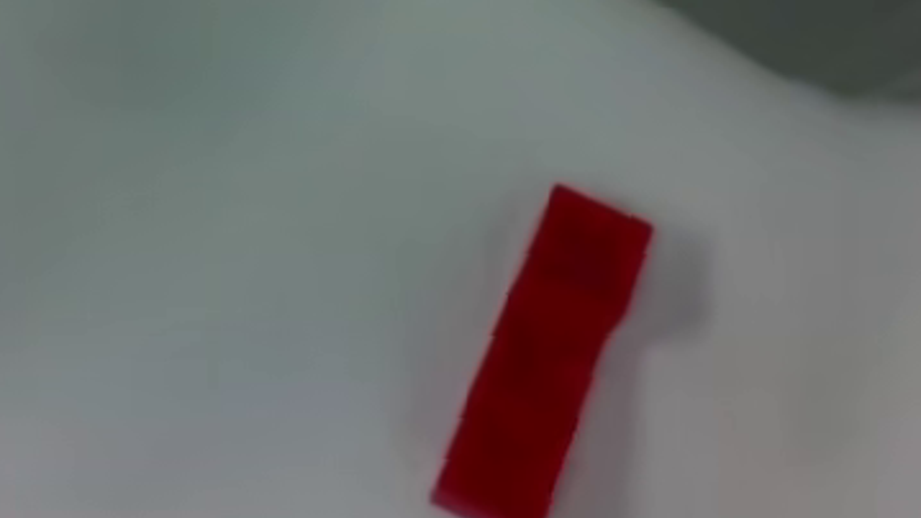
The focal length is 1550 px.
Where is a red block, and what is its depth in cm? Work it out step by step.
Pixel: (575, 280)
Endpoints: (491, 346), (590, 384)
Size in pixels = sqrt((590 - 491)**2 + (384 - 346)**2) = 106 px
Real size ~ 1.5 cm
Distance from the camera = focal length * real size / size in pixels = 1550 * 1.5 / 106 = 21.9 cm
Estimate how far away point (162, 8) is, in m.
0.252
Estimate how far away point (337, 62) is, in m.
0.248
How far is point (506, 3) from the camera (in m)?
0.248
